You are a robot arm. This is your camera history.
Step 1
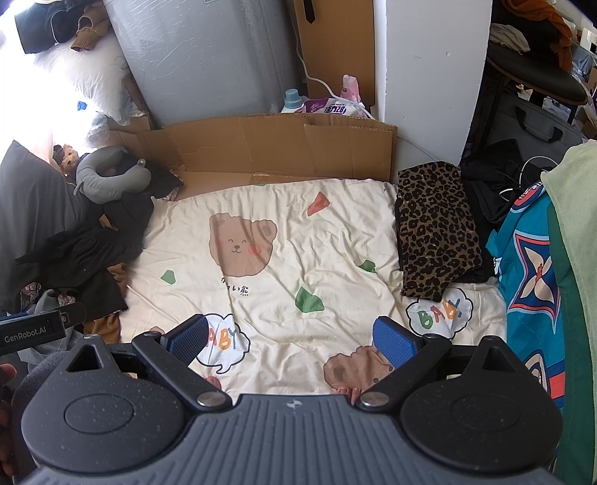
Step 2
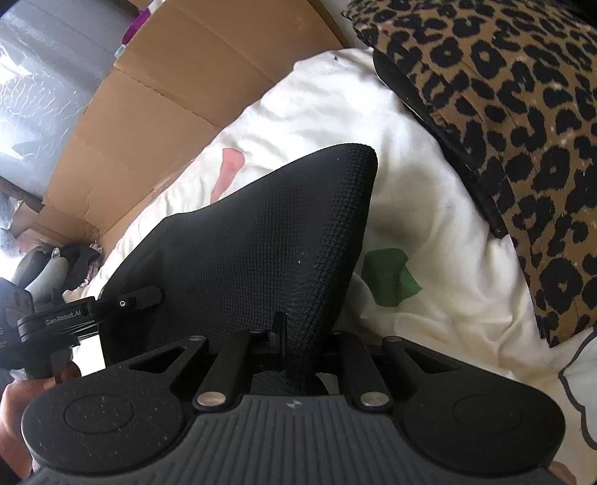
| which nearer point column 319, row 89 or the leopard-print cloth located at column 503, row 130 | the leopard-print cloth located at column 503, row 130 |
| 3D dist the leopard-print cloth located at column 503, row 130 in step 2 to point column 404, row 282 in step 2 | 4.5 inches |
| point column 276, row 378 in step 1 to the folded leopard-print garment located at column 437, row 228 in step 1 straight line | 20.6 inches |
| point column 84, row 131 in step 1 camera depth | 27.2 inches |
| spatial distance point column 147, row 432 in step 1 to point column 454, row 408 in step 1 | 2.6 inches |
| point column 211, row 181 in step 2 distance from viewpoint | 12.6 inches |
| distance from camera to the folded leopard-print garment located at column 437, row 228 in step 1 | 24.5 inches |
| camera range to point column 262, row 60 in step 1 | 26.5 inches |
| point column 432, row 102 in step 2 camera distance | 5.4 inches |
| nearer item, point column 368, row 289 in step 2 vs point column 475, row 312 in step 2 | point column 475, row 312 in step 2 |
